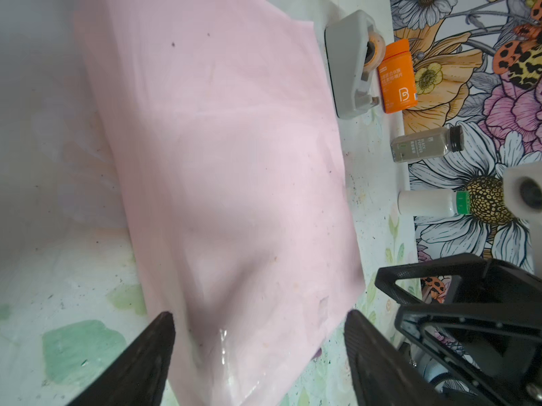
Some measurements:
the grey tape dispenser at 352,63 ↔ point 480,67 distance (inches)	15.4
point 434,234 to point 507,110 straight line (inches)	11.3
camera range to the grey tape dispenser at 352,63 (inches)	11.8
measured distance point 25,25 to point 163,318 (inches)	6.2
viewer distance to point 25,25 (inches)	4.4
